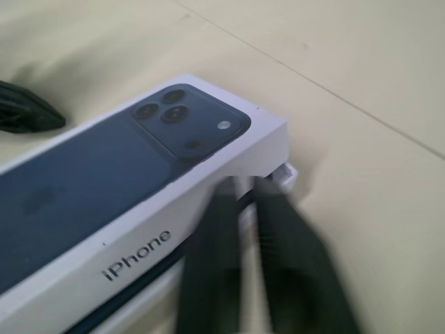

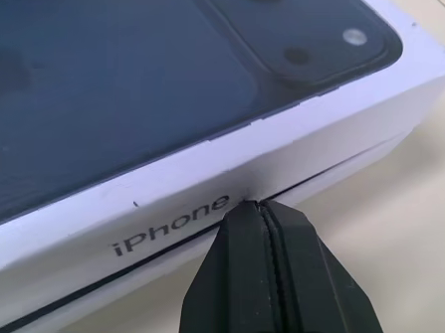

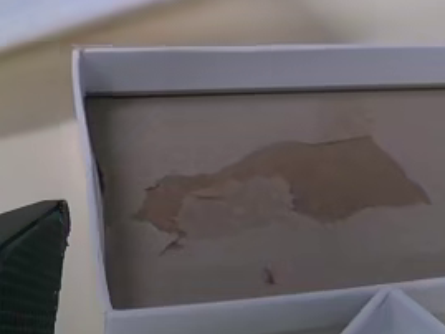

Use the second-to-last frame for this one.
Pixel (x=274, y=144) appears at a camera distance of 8.6 centimetres.
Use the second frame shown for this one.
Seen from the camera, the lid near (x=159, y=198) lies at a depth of 7.8 centimetres.
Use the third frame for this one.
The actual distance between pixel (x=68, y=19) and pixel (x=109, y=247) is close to 8.9 centimetres.
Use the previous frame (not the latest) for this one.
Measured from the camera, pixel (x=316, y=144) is 9.4 centimetres away.
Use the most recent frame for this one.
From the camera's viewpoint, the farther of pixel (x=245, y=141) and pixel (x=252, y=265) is pixel (x=245, y=141).
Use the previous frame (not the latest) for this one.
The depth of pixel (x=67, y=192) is 7.8 centimetres.
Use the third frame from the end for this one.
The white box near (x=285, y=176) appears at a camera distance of 13.7 centimetres.
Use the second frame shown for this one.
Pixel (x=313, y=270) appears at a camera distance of 6.6 centimetres.
